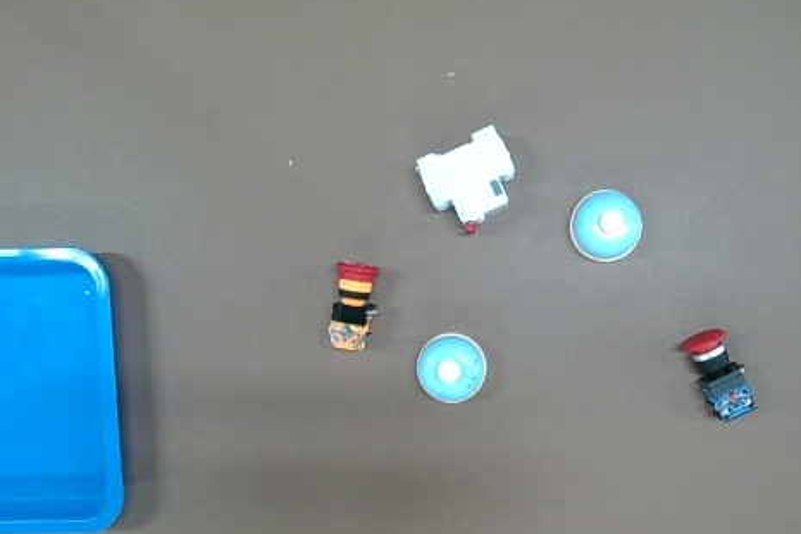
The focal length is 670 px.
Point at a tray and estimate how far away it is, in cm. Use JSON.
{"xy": [24, 403], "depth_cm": 63.5}
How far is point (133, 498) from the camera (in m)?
0.642
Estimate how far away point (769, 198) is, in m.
0.604
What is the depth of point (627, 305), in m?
0.615
